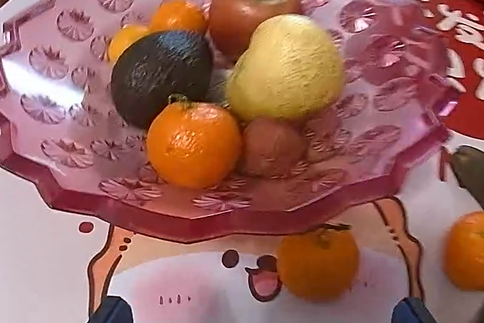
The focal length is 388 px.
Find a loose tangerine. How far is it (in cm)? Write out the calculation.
Pixel: (317, 263)
Endpoints: (279, 278), (359, 253)
Size in pixels = sqrt((359 - 279)^2 + (278 - 253)^2) = 84 px
Real size ≈ 3.9 cm
Distance from the camera = focal length * real size / size in pixels = 388 * 3.9 / 84 = 18.0 cm
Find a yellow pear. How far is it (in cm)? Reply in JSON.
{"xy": [288, 70], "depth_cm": 18.3}
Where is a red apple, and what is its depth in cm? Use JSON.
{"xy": [253, 10], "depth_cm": 22.4}
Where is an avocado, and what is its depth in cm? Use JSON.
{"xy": [159, 76], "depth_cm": 19.4}
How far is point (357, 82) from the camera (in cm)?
23.8
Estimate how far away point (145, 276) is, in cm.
19.2
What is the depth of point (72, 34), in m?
0.229
